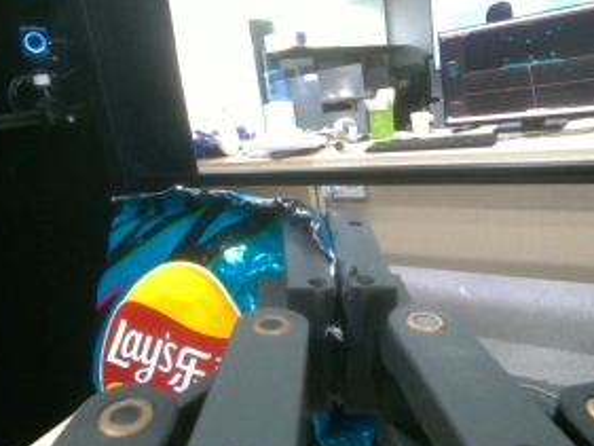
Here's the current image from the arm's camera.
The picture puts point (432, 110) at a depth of 1.87 m.
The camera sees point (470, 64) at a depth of 1.68 m.
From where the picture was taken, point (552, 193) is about 1.38 m away.
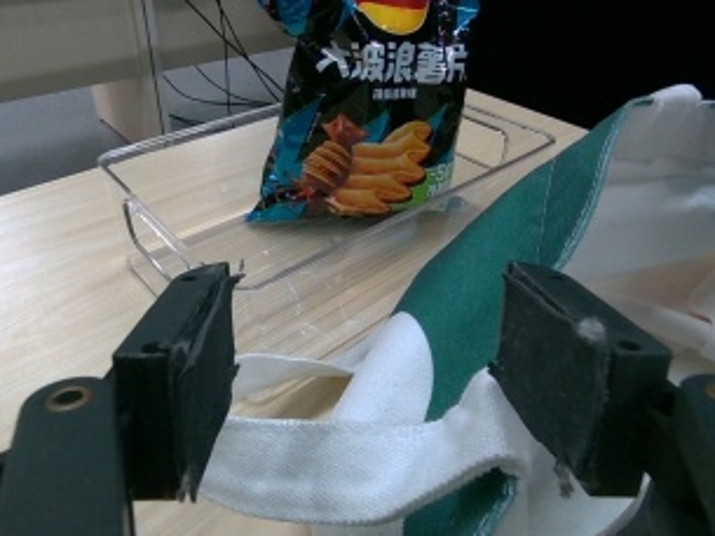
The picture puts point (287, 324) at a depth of 0.30 m.
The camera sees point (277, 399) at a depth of 0.26 m.
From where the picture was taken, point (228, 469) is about 0.10 m away.
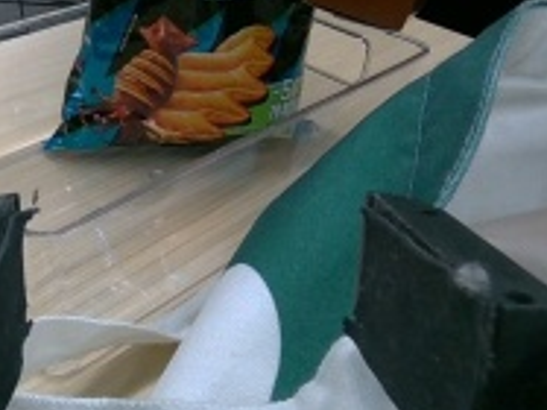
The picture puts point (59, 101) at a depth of 0.41 m.
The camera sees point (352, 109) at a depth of 0.46 m.
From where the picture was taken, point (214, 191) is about 0.36 m away.
